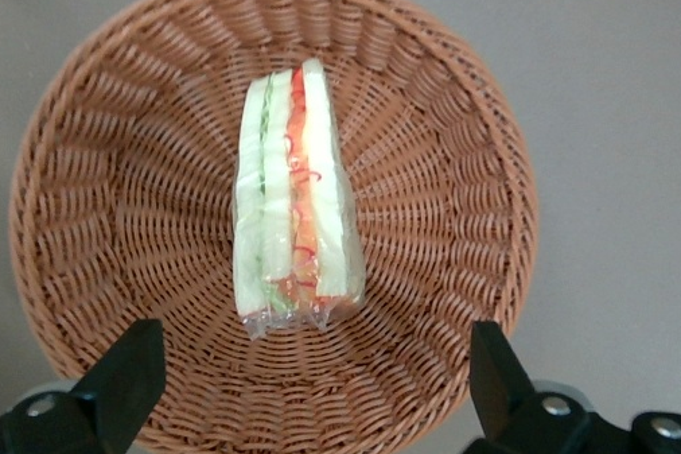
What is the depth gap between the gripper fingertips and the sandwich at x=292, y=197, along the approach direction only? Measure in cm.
about 8.3 cm
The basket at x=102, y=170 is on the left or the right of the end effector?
left
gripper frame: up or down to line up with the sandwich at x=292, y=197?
up
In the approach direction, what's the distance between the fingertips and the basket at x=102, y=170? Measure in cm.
about 16.1 cm
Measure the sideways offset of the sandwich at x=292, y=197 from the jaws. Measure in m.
left 0.019 m
